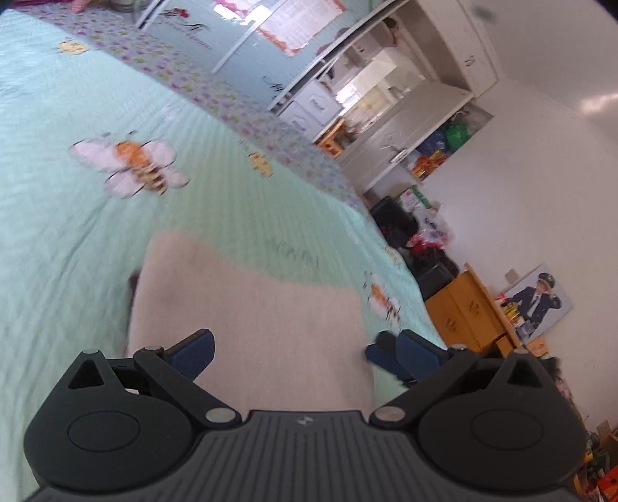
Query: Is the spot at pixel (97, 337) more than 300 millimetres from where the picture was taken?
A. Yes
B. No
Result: B.
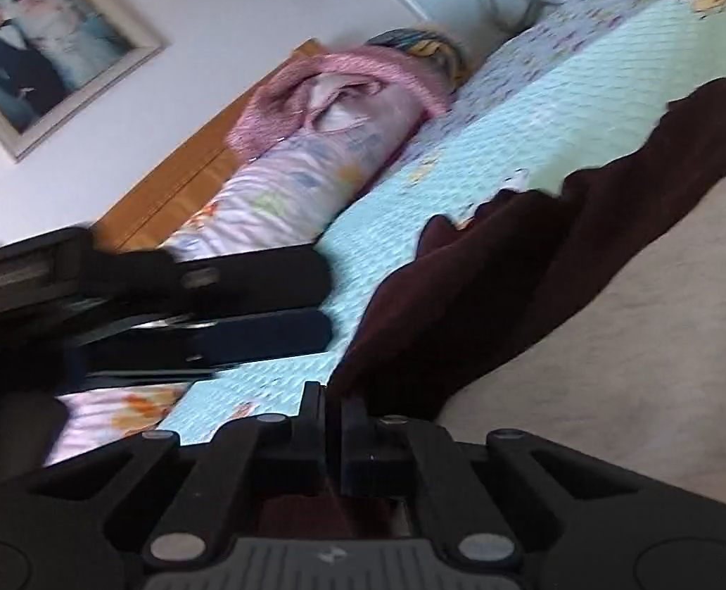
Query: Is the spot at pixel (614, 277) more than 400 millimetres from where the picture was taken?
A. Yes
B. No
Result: B.
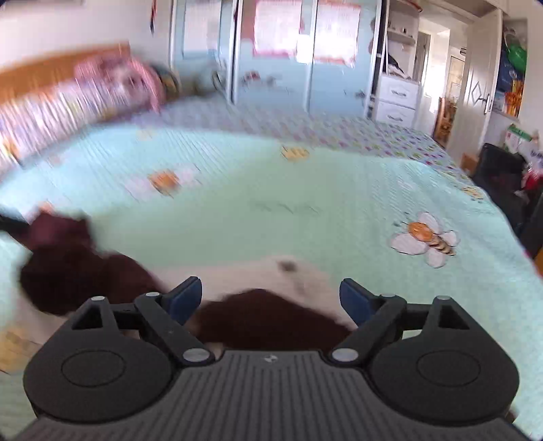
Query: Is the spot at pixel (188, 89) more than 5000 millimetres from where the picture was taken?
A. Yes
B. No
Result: B.
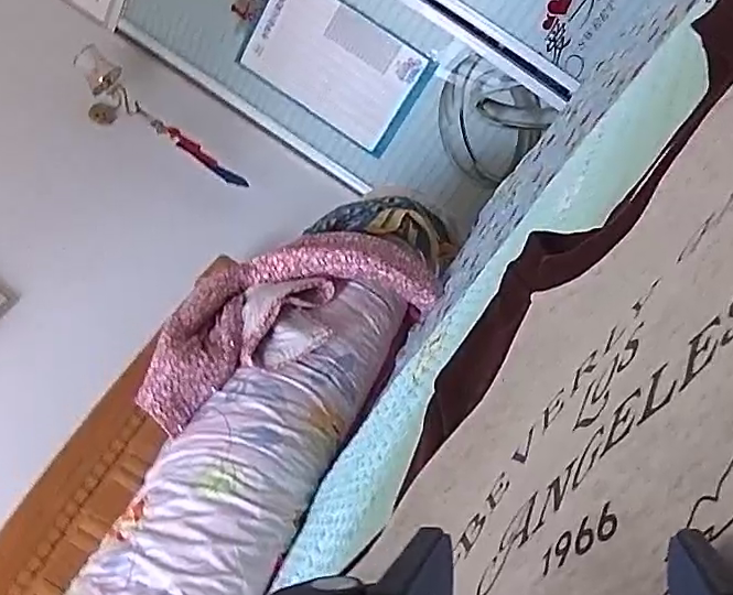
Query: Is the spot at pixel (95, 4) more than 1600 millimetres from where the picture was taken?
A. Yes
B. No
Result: A.
